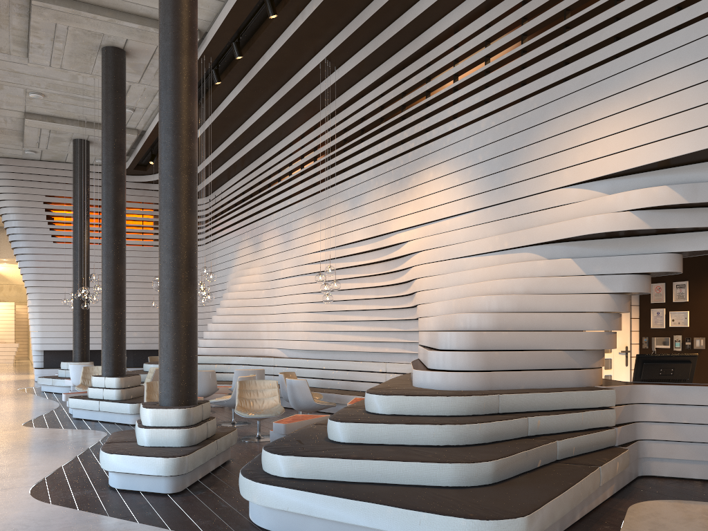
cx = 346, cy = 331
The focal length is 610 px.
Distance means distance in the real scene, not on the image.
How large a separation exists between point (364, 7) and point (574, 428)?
6153 millimetres

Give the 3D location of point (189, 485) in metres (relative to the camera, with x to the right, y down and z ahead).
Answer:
(-1.47, 1.44, 5.69)

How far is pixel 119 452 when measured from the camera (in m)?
5.46

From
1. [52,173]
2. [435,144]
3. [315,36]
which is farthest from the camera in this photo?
[52,173]

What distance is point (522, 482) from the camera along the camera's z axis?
4.30 meters

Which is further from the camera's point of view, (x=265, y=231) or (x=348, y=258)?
(x=265, y=231)

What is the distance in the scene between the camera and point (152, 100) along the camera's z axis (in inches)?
489

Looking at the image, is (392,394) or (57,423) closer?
(392,394)

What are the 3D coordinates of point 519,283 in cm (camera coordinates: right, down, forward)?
(175, -48, 617)

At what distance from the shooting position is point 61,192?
56.0 feet

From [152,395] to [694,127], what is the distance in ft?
22.2

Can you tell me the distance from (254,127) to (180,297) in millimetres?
7555

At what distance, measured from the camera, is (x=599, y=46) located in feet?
19.1

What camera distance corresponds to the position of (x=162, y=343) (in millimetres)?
5929

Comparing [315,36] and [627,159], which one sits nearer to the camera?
[627,159]

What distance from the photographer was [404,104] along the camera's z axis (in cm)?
875

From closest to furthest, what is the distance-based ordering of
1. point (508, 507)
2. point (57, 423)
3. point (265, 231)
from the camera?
point (508, 507), point (57, 423), point (265, 231)

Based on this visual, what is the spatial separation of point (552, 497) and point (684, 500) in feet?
6.73

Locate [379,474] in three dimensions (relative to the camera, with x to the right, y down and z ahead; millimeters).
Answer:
(223, 990, 4215)

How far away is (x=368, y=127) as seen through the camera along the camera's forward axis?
31.9 feet

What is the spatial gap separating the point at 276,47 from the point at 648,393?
23.9ft

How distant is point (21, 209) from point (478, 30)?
14149mm

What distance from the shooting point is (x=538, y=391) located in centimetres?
534
